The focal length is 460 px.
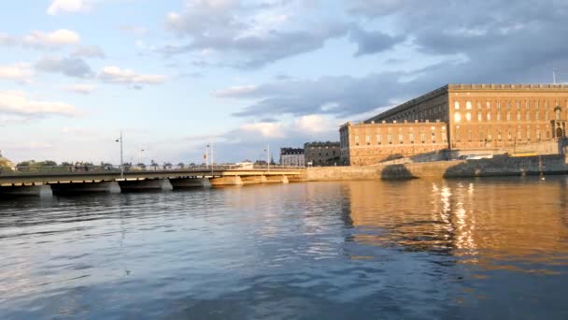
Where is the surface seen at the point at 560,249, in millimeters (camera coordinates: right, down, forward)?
(10651, 3431, 17781)

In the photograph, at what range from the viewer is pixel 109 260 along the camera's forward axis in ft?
60.8

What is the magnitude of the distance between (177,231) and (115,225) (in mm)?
6316

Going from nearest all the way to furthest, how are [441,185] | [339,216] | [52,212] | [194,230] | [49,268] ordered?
[49,268], [194,230], [339,216], [52,212], [441,185]

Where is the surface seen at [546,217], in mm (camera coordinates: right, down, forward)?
(15726, 3448, 27750)

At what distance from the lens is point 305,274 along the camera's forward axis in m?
15.0

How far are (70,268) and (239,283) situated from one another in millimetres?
7426

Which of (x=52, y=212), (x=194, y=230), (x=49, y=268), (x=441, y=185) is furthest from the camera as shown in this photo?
(x=441, y=185)

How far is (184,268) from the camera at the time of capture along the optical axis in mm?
16594

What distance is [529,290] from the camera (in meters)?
12.4

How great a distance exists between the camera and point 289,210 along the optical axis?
3803 cm

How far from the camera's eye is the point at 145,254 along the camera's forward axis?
19.5 metres

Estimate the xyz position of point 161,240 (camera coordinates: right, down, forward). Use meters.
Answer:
(-6.19, 4.07, 23.28)

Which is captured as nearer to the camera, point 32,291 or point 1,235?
point 32,291

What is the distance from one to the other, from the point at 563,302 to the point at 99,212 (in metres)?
38.2

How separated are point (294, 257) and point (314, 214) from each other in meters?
16.3

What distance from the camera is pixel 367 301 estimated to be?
39.1 ft

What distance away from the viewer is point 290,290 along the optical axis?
43.1ft

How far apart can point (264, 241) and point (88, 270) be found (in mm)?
8024

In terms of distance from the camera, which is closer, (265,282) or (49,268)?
(265,282)

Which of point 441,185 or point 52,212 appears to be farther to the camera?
point 441,185

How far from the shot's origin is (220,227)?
28.0m

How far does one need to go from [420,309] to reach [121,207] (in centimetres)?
4165
